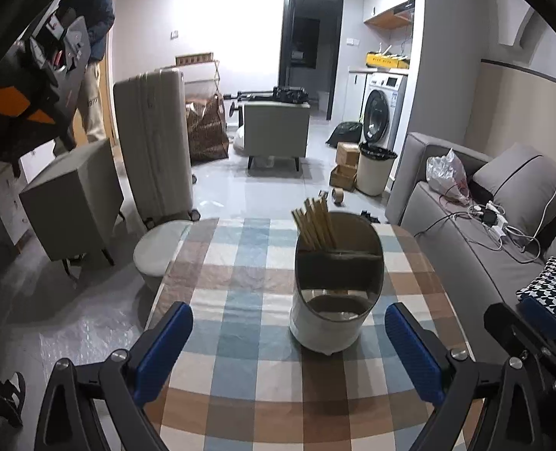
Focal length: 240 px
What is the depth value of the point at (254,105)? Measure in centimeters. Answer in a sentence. From the lens, the point at (254,105) is about 137.4 cm away.
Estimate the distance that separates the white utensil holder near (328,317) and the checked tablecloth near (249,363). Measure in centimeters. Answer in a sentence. The estimated distance from the checked tablecloth near (249,363) to the white utensil holder near (328,317) is 13.9 cm.
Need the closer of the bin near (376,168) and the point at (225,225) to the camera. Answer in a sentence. Of the point at (225,225) and the bin near (376,168), the one nearer the lens is the point at (225,225).
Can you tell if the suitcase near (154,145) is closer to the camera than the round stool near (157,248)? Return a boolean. false
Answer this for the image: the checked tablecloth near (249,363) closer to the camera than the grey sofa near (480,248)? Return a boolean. true
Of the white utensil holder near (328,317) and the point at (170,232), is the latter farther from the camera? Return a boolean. true
